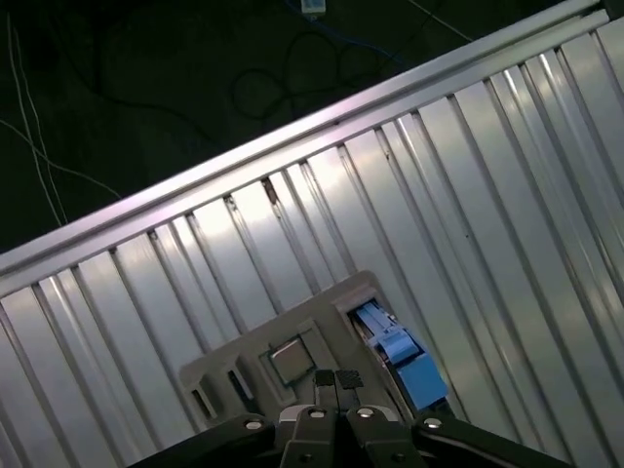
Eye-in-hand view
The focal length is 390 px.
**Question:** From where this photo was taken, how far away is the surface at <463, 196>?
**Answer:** 15.0 inches

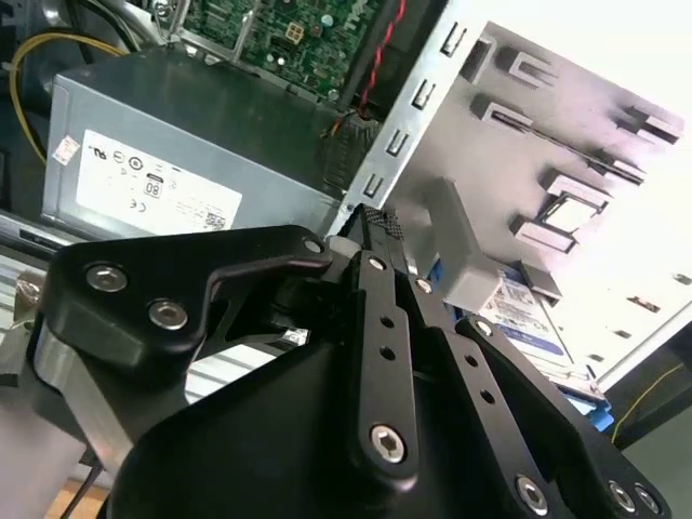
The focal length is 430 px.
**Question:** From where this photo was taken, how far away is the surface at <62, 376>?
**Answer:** 2.9 inches

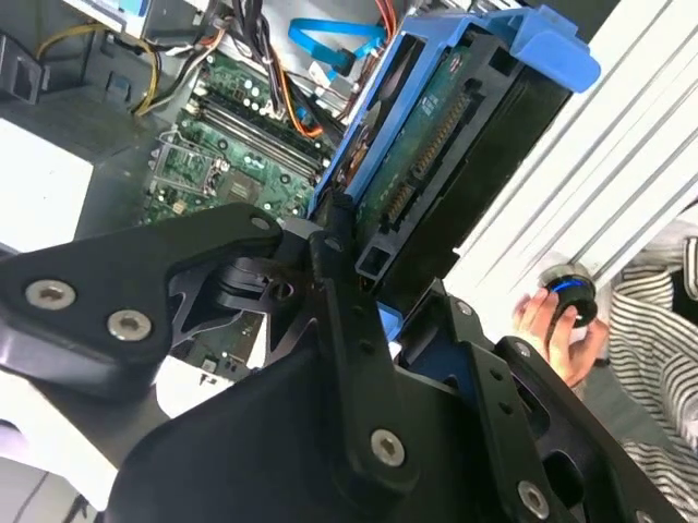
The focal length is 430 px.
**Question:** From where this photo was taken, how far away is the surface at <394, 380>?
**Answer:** 3.0 inches

